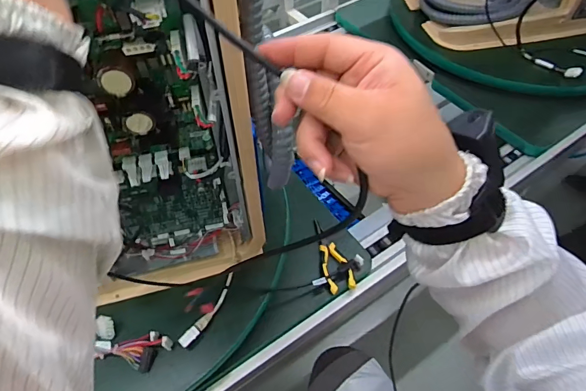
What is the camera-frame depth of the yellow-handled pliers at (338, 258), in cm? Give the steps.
Edge pixels: (316, 220), (350, 290)
Real size across the view ≈ 14.7 cm
Size in pixels = sqrt((350 - 316)^2 + (290 - 220)^2) = 78 px
Focal length ≈ 390 px
Distance = focal length * real size / size in pixels = 390 * 14.7 / 78 = 73.5 cm
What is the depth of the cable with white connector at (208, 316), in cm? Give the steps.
Edge pixels: (233, 275), (179, 344)
Real size across the view ≈ 14.2 cm
Size in pixels = sqrt((233 - 179)^2 + (344 - 275)^2) = 88 px
Distance = focal length * real size / size in pixels = 390 * 14.2 / 88 = 62.9 cm
